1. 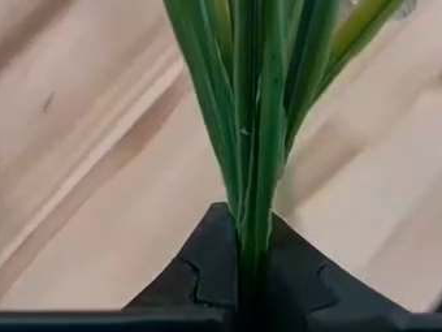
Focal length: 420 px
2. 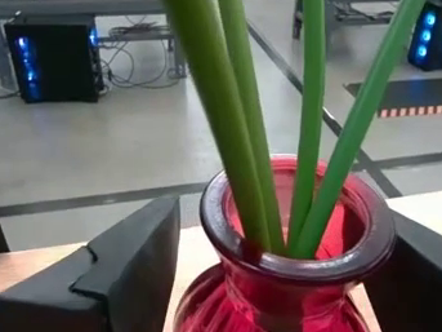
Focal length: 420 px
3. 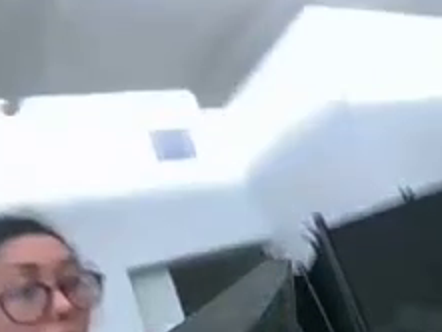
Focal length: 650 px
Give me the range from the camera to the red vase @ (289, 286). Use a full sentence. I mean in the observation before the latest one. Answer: The distance from the camera to the red vase @ (289, 286) is 2.8 inches.
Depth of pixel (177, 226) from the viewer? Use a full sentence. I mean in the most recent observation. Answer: Pixel (177, 226) has a depth from the camera of 147.3 inches.
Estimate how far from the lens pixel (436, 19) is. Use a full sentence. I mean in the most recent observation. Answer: The camera depth at pixel (436, 19) is 148.6 inches.
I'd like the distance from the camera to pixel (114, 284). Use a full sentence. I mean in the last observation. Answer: The distance from the camera to pixel (114, 284) is 136.6 inches.
